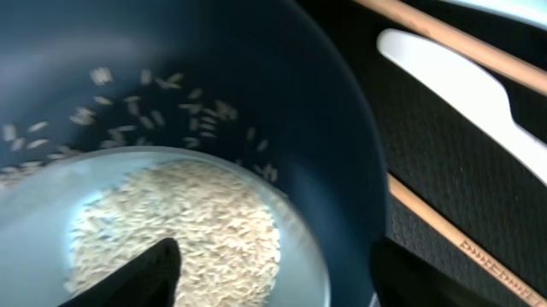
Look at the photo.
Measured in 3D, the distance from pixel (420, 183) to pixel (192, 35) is 5.2 in.
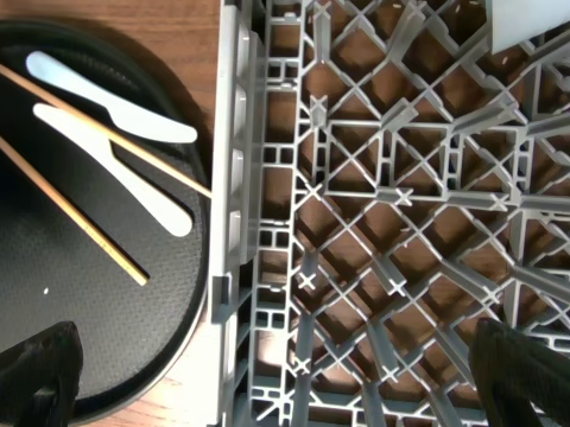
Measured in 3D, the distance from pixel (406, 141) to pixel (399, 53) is 2.6 in.
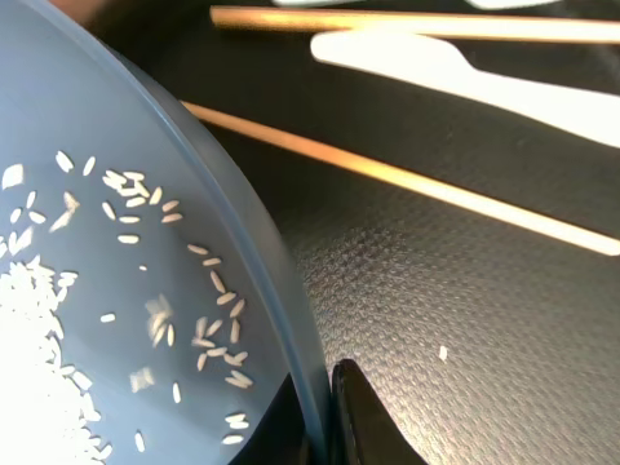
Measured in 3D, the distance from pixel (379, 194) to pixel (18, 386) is 6.5 in.
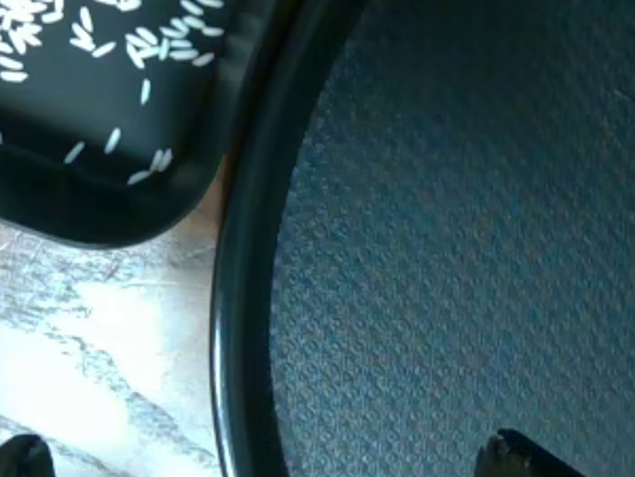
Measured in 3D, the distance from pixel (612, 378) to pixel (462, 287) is 2.2 in.
